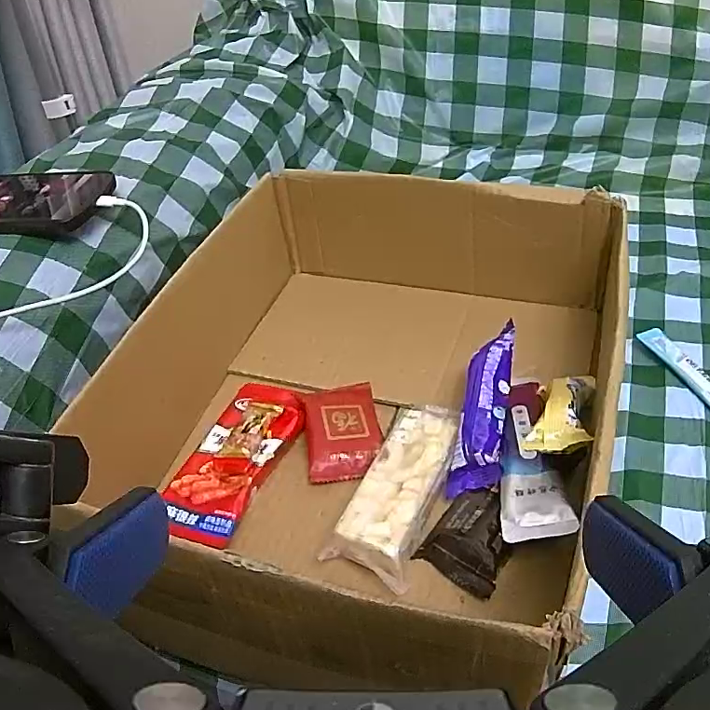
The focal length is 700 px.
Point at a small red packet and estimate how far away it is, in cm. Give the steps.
Pixel: (342, 434)
Edge pixels: (304, 437), (381, 430)
Apparent size = sqrt((381 - 304)^2 + (437 - 430)^2) = 77 px
Physical size: about 5.0 cm
Depth = focal length * physical size / apparent size = 700 * 5.0 / 77 = 45.5 cm
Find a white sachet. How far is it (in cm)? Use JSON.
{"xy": [533, 499], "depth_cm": 36.2}
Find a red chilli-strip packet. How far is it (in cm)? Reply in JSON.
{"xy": [230, 457], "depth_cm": 42.6}
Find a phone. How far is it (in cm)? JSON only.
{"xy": [25, 201], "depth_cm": 48.1}
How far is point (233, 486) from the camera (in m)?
0.422
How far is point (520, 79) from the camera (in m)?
0.738
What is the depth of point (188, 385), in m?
0.472
